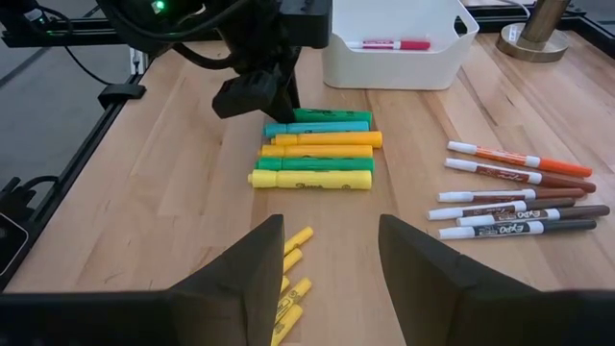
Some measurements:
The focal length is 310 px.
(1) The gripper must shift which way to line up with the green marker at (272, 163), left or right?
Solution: Confirmed: left.
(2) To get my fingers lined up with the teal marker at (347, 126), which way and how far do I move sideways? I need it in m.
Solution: Roughly 0.038 meters right.
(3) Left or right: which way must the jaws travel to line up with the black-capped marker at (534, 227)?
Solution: Should be right.
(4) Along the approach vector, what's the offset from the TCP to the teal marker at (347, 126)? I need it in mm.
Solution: Estimated 255 millimeters.
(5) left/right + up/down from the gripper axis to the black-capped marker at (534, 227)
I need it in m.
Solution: The gripper should go 0.188 meters right and 0.080 meters down.
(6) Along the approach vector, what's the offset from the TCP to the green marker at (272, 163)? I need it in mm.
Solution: The green marker at (272, 163): 205 millimeters.
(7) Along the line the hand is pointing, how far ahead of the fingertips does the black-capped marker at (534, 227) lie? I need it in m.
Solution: The black-capped marker at (534, 227) is 0.138 meters ahead.
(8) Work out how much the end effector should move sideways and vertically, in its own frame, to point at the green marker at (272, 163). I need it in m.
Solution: The in-plane displacement from the gripper axis to the green marker at (272, 163) amounts to 0.043 meters left and 0.045 meters down.
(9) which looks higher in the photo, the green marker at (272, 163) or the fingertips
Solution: In the photo, the green marker at (272, 163) appears higher than the fingertips.
